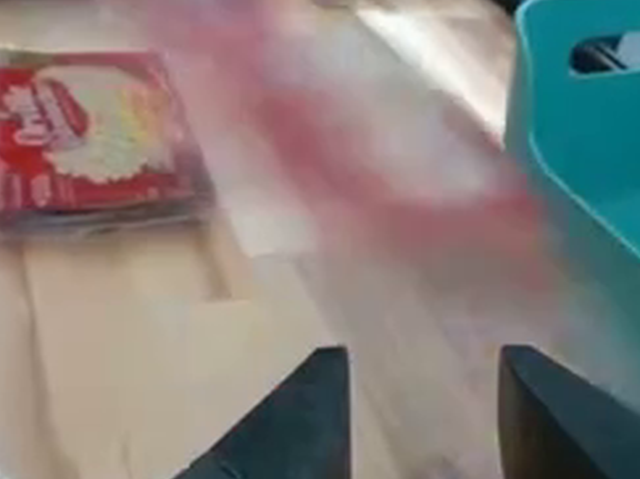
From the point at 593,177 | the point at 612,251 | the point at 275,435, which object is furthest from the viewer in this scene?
the point at 593,177

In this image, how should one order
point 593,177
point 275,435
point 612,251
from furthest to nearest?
point 593,177 > point 612,251 > point 275,435

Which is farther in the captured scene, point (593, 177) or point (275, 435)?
point (593, 177)

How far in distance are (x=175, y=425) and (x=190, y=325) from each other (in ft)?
0.172

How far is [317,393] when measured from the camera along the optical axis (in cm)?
8.9

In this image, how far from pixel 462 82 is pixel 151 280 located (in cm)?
28.2

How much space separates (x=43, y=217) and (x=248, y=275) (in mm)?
92

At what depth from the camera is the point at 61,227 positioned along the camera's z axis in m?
0.377

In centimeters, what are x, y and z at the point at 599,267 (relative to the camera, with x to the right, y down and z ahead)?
(10.7, 1.1, 32.1)

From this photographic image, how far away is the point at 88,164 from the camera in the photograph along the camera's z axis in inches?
15.78

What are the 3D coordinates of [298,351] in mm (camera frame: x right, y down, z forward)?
(-8, 45, 344)

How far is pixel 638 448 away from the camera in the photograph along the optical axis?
74mm

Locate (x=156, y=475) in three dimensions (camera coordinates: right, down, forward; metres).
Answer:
(-0.055, 0.079, 0.289)

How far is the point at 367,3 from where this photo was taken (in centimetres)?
63.8

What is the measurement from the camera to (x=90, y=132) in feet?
1.380

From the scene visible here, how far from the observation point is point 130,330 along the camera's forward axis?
0.340 metres

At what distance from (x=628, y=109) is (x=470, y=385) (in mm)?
177

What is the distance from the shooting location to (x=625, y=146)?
17.16 inches

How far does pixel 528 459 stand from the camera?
9.1 cm

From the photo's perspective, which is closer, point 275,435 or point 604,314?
point 275,435

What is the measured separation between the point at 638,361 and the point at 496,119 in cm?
23.7

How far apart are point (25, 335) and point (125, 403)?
0.052 m

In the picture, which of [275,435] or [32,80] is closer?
[275,435]
